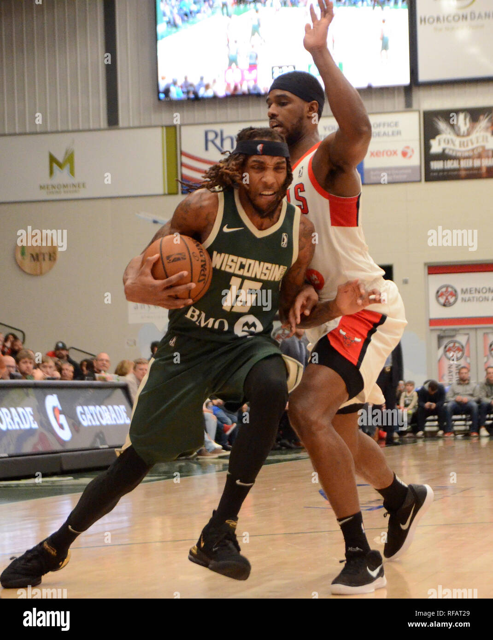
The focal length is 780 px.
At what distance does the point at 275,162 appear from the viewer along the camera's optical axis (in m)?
2.85

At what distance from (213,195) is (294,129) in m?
0.72

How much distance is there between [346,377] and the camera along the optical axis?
118 inches

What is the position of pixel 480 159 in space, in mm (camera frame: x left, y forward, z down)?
(-4790, 16031, -3289)

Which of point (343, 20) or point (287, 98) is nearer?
point (287, 98)

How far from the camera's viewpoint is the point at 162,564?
3.29 metres

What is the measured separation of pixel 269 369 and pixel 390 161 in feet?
46.5

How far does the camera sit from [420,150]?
16.1 metres

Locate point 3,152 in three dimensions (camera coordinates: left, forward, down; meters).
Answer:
(5.27, 16.98, -3.63)

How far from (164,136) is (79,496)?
466 inches

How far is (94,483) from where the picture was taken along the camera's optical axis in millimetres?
2922

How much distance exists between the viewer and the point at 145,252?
2760 mm

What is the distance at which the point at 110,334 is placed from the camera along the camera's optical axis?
54.3 ft

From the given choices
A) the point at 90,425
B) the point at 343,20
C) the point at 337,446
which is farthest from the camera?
the point at 343,20

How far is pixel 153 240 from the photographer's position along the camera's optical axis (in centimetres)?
295

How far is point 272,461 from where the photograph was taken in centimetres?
929

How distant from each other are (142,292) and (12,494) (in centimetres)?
408

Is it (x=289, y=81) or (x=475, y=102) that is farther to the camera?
(x=475, y=102)

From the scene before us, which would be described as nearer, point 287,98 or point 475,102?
point 287,98

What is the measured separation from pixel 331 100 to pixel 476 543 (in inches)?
82.7

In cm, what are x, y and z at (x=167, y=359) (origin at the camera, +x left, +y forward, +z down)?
(30, 293, 15)

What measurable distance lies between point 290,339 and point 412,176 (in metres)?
7.94

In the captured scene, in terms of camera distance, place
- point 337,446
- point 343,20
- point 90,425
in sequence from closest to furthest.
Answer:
point 337,446 < point 90,425 < point 343,20
